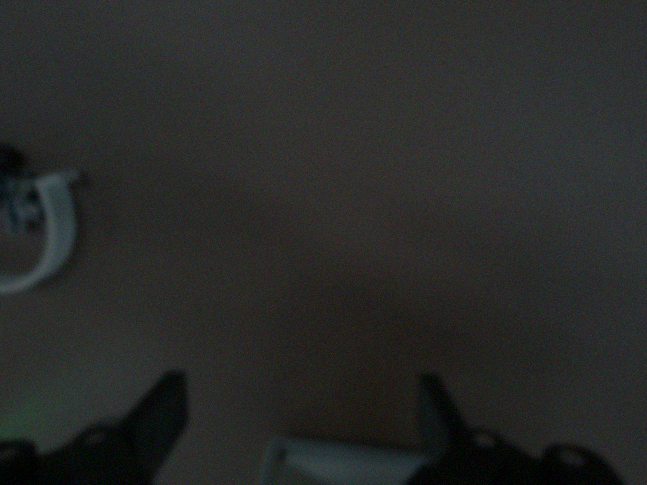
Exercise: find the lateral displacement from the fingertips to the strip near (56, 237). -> 228 mm left
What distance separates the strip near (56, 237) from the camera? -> 341 mm
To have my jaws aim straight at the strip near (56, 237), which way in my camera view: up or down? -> Up
